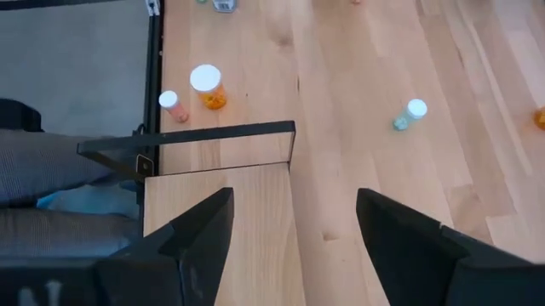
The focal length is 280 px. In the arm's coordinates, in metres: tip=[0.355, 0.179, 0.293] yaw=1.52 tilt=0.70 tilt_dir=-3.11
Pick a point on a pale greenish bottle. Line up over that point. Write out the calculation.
Pale greenish bottle: at (415, 110)
Spot straight below the gripper: (295, 234)
Gap right in the picture ≈ 0.171 m
Gap up in the picture ≈ 0.164 m
Picture right, in the arm's axes = (cos(yaw), sin(yaw)) = (cos(1.52), sin(1.52)) = (0.051, 0.999)
Picture up, in the arm's axes = (-sin(yaw), cos(yaw)) = (-0.999, 0.051)
Move = gap right × picture right + gap up × picture up = 0.171 × (0.051, 0.999) + 0.164 × (-0.999, 0.051) = (-0.155, 0.179) m
New position = tip + move = (0.355, 0.179) + (-0.155, 0.179) = (0.200, 0.358) m
Distance to move = √((-0.155)² + 0.179²) = 0.237 m
Lined up before moving (within 0.02 m)? 0.237 ≥ 0.02, so no
